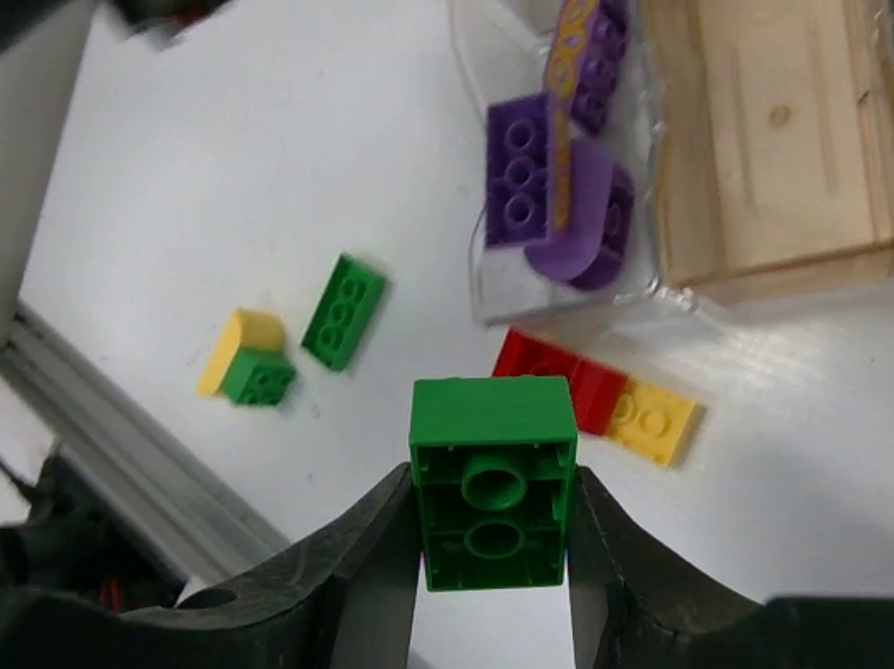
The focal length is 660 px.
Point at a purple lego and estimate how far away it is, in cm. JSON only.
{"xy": [529, 151], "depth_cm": 27.2}
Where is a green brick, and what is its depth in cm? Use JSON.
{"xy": [344, 313], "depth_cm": 38.0}
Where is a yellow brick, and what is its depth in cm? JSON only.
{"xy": [652, 422], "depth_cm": 29.2}
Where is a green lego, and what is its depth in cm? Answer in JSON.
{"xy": [493, 442], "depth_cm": 12.5}
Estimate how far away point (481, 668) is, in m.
0.341
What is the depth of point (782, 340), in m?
0.273
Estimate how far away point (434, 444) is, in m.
0.125
